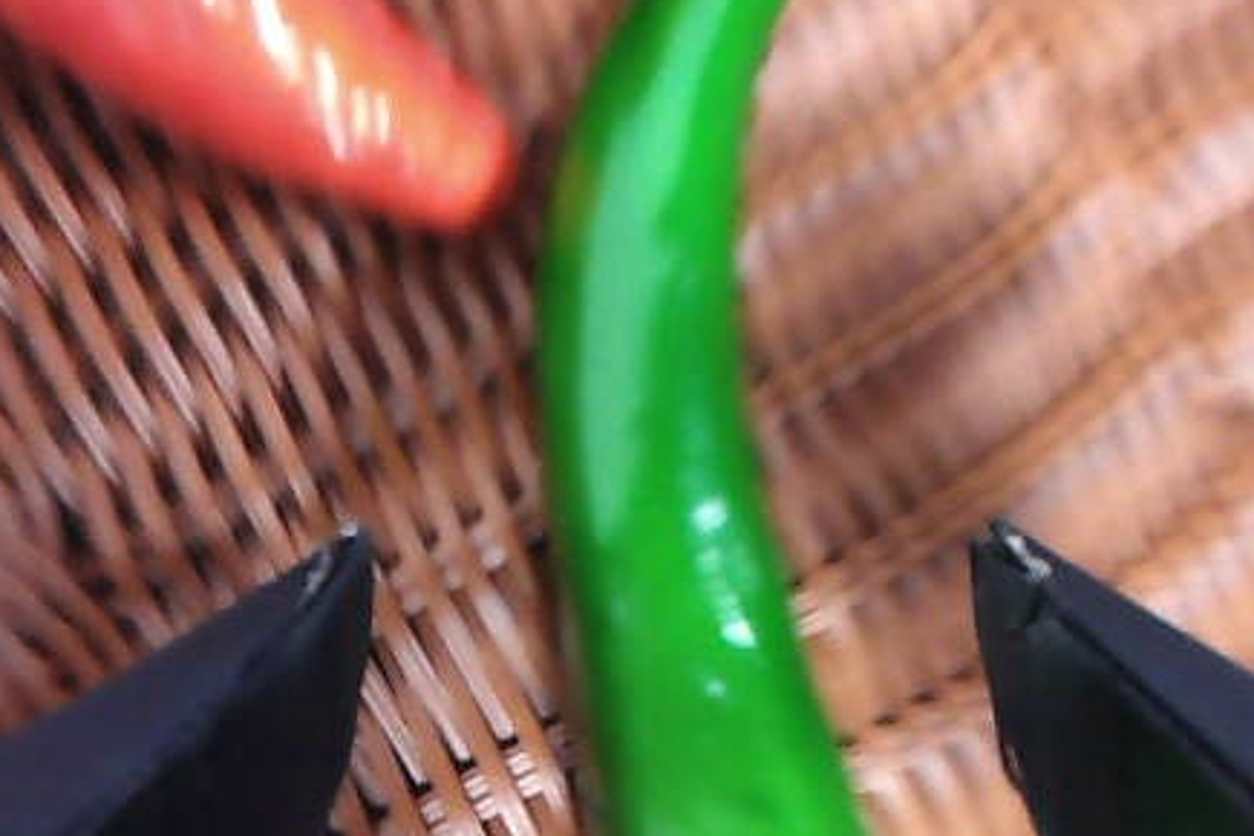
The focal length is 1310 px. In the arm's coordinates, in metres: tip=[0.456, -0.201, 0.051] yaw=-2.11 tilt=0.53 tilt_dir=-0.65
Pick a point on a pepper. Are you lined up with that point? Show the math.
Pepper: pixel (673, 482)
Where the gripper would land: (674, 569)
Error right in the picture ≈ 0.000 m
Error up in the picture ≈ 0.009 m
Picture right, in the arm's axes = (cos(yaw), sin(yaw)) = (cos(-2.11), sin(-2.11)) = (-0.513, -0.858)
Picture up, in the arm's axes = (-sin(yaw), cos(yaw)) = (0.858, -0.513)
Move = error right × picture right + error up × picture up = 0.000 × (-0.513, -0.858) + 0.009 × (0.858, -0.513) = (0.008, -0.005) m
New position = tip + move = (0.456, -0.201) + (0.008, -0.005) = (0.464, -0.206) m
Length of the move = √(0.008² + (-0.005)²) = 0.009 m
Lined up (within 0.02 m)? 0.009 < 0.02, so yes
